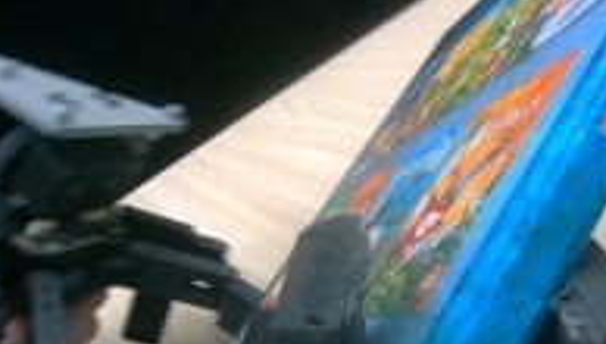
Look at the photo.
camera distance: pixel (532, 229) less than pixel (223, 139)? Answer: Yes
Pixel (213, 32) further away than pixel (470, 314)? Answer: Yes
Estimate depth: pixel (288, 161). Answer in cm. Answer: Around 48.3 centimeters.
